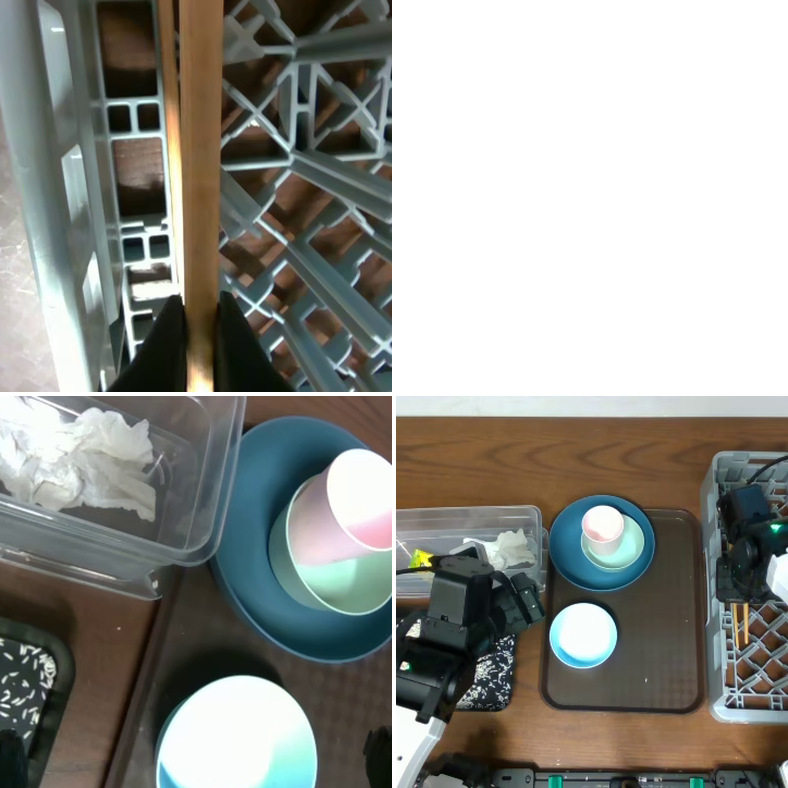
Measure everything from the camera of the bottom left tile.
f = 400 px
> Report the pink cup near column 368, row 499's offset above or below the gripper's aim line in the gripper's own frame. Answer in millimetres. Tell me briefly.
Target offset 15 millimeters up.
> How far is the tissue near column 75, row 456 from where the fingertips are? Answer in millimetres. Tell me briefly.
Around 236 millimeters to the tissue near column 75, row 456.
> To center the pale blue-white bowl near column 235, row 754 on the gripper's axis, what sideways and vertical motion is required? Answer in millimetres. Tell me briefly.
Go 33 millimeters to the right and 165 millimeters down.
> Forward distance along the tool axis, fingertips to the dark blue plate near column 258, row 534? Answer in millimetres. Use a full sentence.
The dark blue plate near column 258, row 534 is 265 millimeters ahead.
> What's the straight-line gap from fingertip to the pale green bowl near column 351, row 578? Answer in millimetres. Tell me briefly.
Approximately 299 millimeters.
